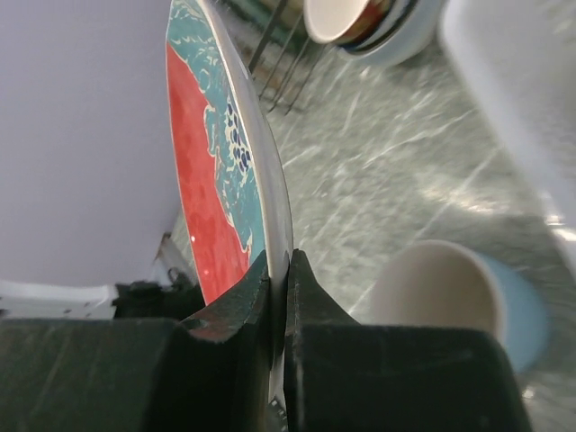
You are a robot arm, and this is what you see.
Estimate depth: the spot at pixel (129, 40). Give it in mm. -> 753 millimeters
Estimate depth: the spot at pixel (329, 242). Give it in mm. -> 425 millimeters
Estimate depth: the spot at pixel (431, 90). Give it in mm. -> 355 millimeters
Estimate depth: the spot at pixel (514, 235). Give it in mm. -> 265 millimeters
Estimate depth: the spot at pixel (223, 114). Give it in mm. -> 188 millimeters
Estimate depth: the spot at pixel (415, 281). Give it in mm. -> 233 millimeters
